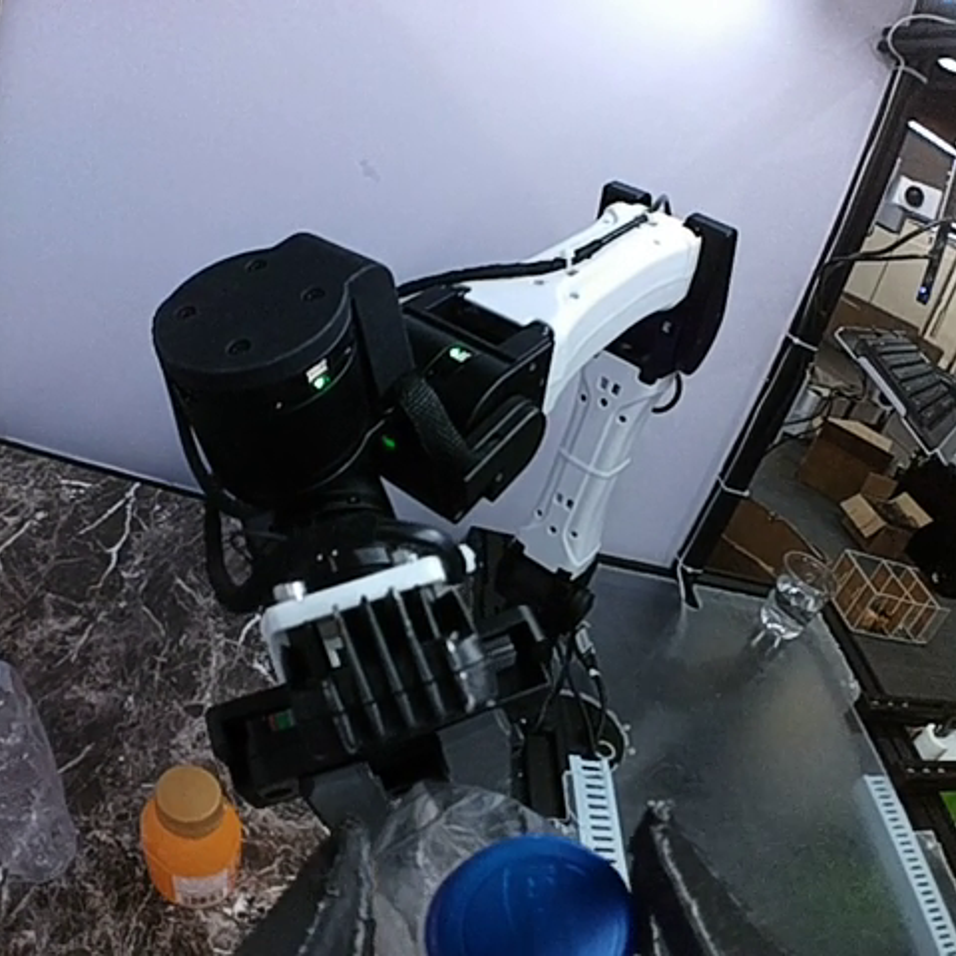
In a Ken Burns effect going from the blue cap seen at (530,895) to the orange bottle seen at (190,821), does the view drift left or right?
left
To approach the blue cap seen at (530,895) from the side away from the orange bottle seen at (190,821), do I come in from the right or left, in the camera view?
right
